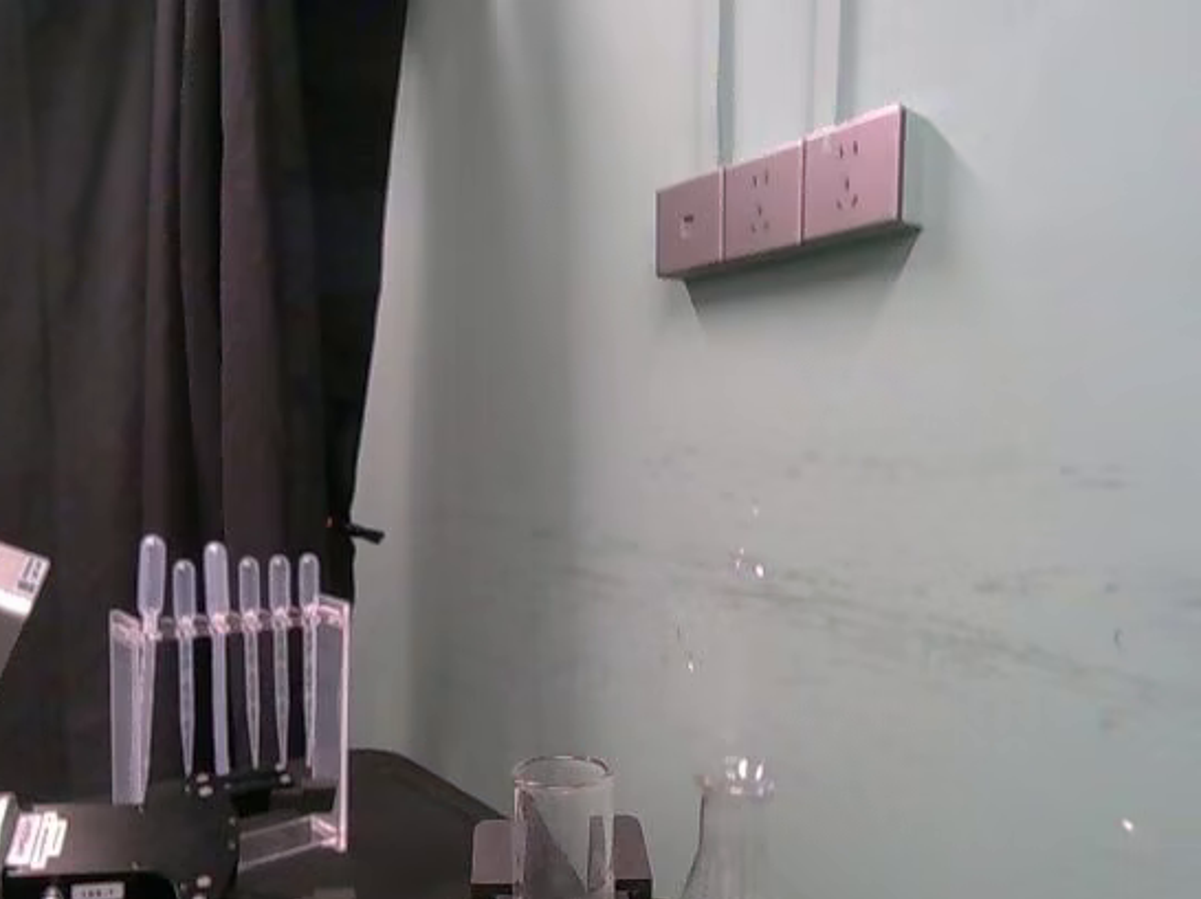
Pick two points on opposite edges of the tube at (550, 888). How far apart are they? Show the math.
Real span ≈ 1.6 cm
Edges: (516, 889), (612, 888)
Apparent span = √((612 - 516)² + (889 - 888)²) = 96 px
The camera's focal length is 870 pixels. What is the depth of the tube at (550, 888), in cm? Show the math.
Depth = focal length · real span / apparent span = 870 · 1.6 / 96 = 14.5 cm
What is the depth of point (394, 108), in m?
1.27
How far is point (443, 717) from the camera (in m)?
1.36
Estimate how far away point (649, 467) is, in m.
0.96
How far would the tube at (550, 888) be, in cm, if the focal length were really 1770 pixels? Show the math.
Depth = focal length · real span / apparent span = 1770 · 1.6 / 96 = 29.5 cm
